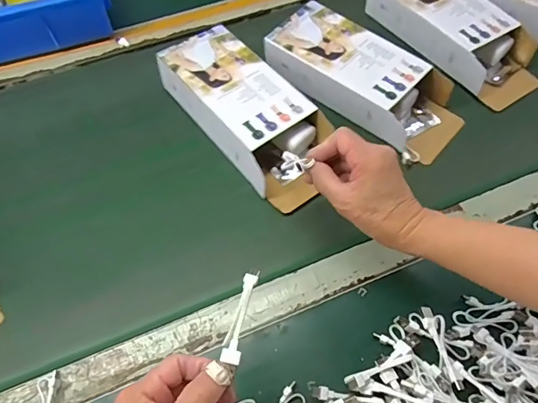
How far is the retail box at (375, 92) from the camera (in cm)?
54.1
